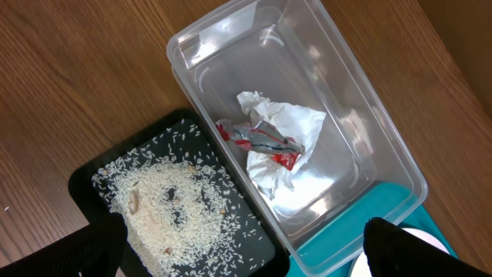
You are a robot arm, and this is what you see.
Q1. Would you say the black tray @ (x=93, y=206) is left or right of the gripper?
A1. Left.

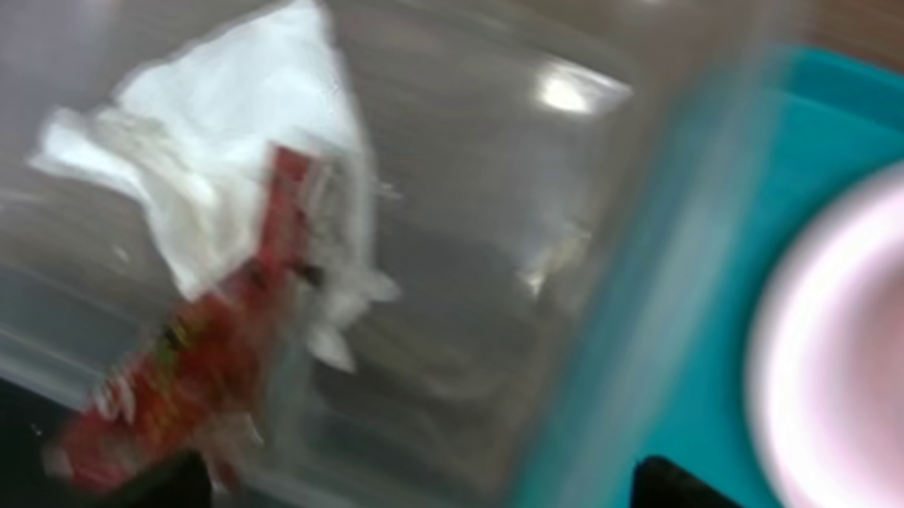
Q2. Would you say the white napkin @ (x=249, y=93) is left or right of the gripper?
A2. Left.

